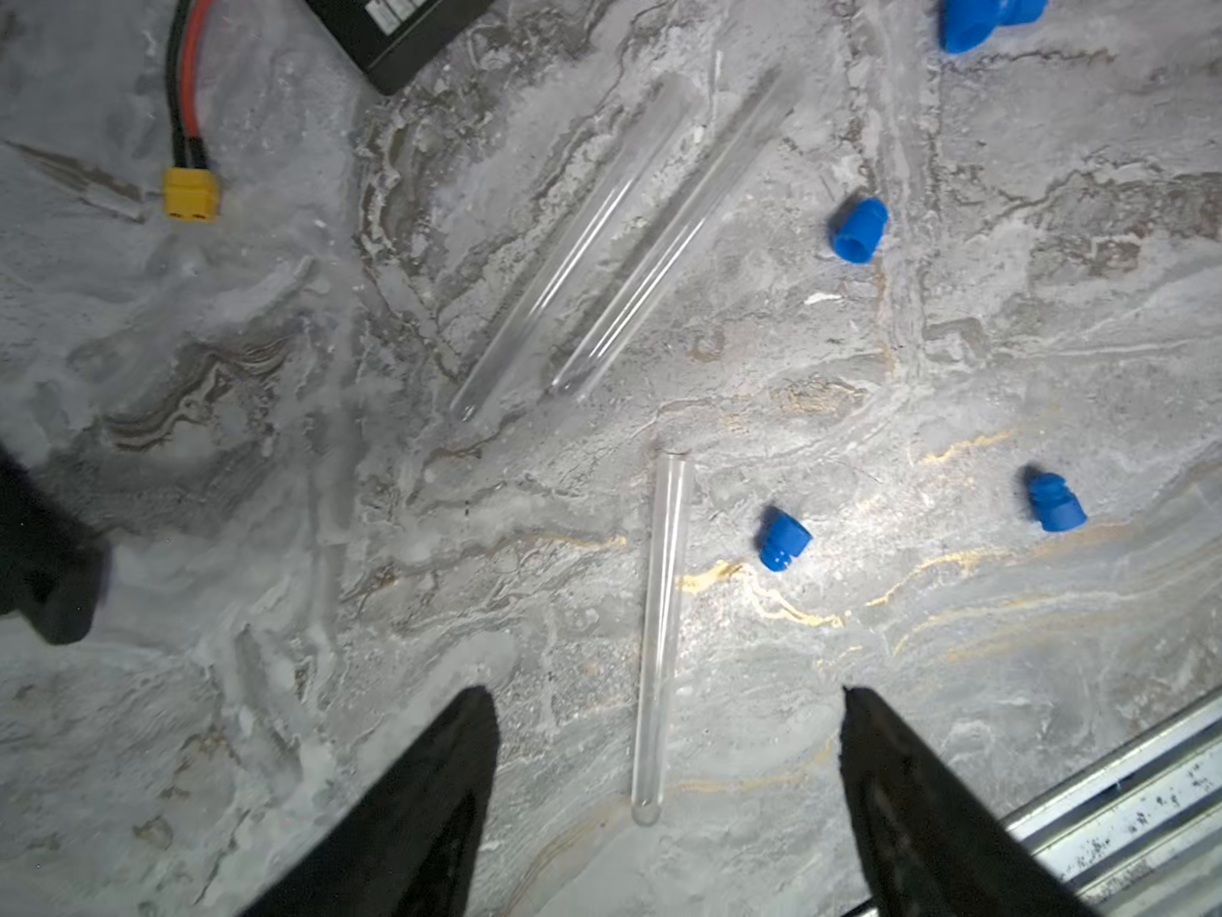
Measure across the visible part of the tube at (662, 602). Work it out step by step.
Actual size ≈ 15.7 cm
Edges: (642, 825), (676, 455)
Size in the image = √((676 − 642)² + (825 − 455)²) = 372 px
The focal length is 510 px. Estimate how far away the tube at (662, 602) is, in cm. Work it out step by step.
Distance from the camera = focal length × actual size ÷ size in the image = 510 × 15.7 ÷ 372 = 21.5 cm
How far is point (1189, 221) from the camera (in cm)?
22.0
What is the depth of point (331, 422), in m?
0.20
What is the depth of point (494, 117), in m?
0.20
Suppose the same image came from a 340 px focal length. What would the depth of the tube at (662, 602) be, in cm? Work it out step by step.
Distance from the camera = focal length × actual size ÷ size in the image = 340 × 15.7 ÷ 372 = 14.3 cm
